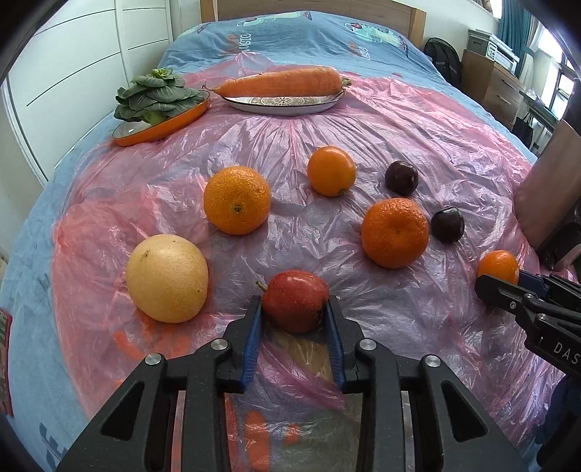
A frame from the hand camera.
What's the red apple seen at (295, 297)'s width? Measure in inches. 1.3 in
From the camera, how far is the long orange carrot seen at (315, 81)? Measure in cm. 25.5 cm
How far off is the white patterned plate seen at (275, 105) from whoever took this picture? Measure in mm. 231 mm
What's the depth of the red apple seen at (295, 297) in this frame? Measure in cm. 10.0 cm
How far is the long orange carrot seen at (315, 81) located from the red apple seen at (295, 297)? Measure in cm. 30.3 cm
